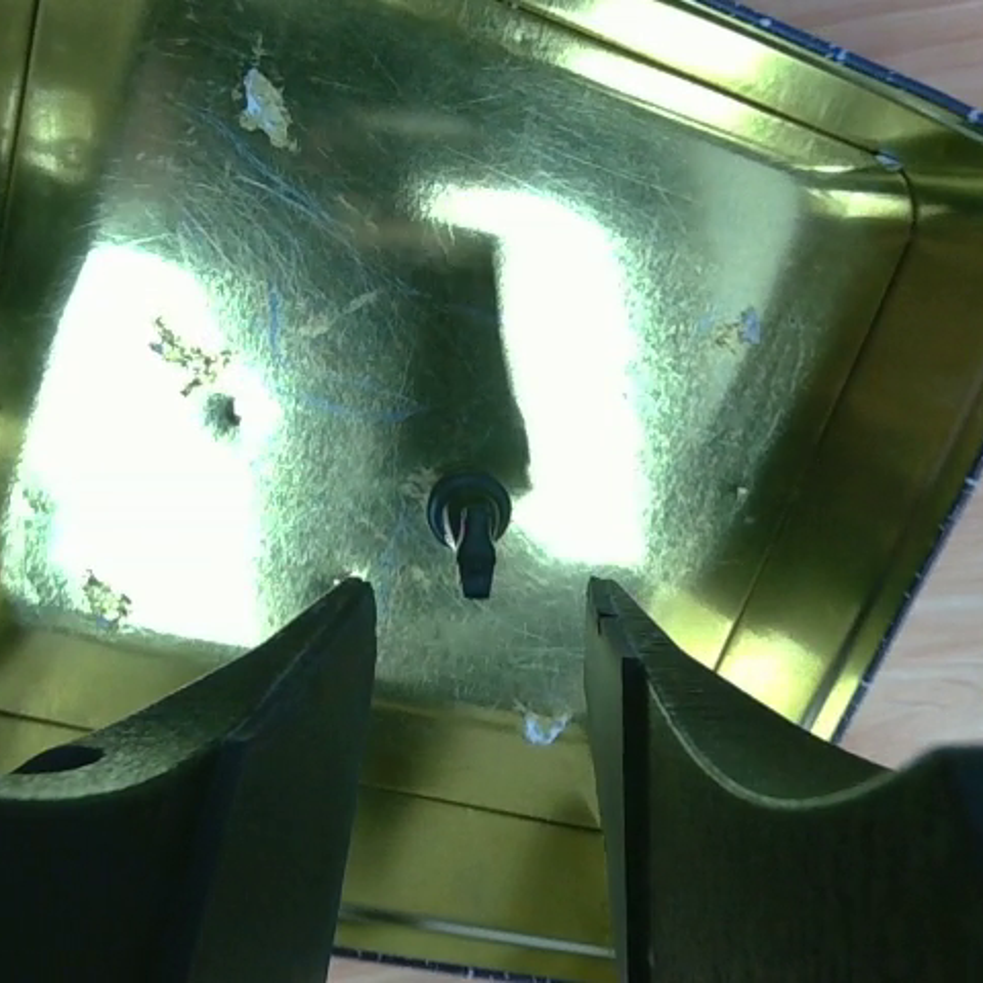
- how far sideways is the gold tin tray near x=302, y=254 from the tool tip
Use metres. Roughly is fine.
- 0.03 metres to the left
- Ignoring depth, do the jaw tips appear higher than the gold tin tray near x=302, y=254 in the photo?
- no
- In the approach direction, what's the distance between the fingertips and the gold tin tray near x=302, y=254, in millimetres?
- 61 millimetres
